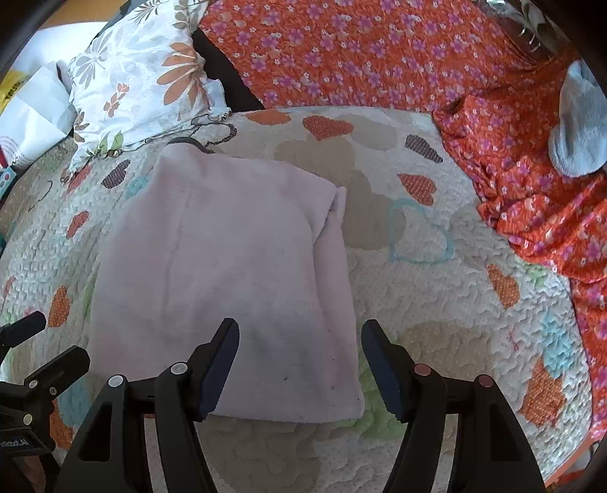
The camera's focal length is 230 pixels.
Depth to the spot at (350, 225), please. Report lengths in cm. Around 23.9 cm
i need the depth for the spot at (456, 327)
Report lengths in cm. Around 17.3 cm
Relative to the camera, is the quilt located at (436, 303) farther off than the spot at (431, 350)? Yes
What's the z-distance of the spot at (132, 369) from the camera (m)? Around 0.118 m
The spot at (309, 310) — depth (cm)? Around 13.5 cm
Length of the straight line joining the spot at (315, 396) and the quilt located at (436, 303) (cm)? Around 14.2 cm
